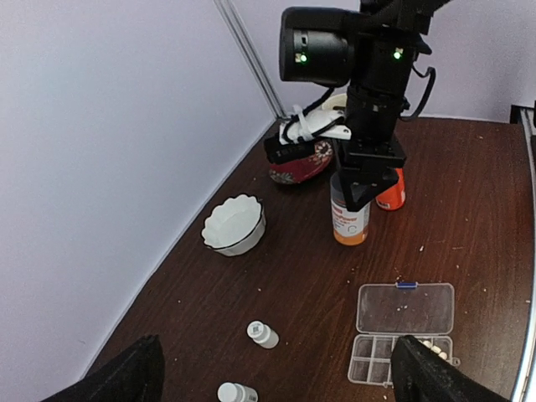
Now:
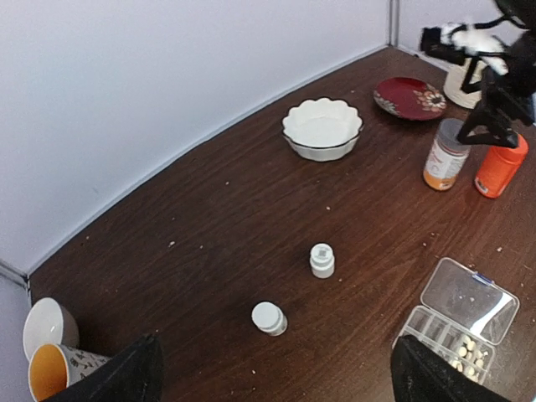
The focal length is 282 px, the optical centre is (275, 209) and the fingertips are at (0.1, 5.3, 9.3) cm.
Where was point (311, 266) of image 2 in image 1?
[256, 342]
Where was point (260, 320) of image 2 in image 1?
[225, 398]
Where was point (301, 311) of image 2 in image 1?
[265, 380]
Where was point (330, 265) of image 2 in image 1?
[268, 335]
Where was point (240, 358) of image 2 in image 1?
out of view
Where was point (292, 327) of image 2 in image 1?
[262, 396]
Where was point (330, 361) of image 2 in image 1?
out of view
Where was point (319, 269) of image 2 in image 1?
[260, 342]
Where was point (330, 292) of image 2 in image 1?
[282, 356]
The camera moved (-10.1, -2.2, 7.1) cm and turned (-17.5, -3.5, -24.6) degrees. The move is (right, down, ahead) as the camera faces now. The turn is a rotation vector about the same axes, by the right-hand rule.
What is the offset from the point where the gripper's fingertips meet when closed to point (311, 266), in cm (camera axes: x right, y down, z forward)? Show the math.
Match in image 1: (256, 342)
Lens distortion: too large to triangulate
Depth by eye ≈ 34.4 cm
Right of the camera ≈ 4.5 cm
Down from the camera ≈ 7.1 cm
From the fingertips = (right, down, depth) - fingertips = (4.5, 7.1, 34.4) - (0.1, 5.3, 9.3) = (4.4, 1.8, 25.1) cm
If I closed now, would that point be between the fingertips? no
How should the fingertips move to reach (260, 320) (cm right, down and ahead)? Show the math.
Match in image 1: (225, 398)
Lens distortion: too large to triangulate
Depth by eye ≈ 28.6 cm
Right of the camera ≈ -1.6 cm
Down from the camera ≈ 11.9 cm
From the fingertips = (right, down, depth) - fingertips = (-1.6, 11.9, 28.6) - (0.1, 5.3, 9.3) = (-1.7, 6.6, 19.3) cm
If I closed now, would that point be between the fingertips? no
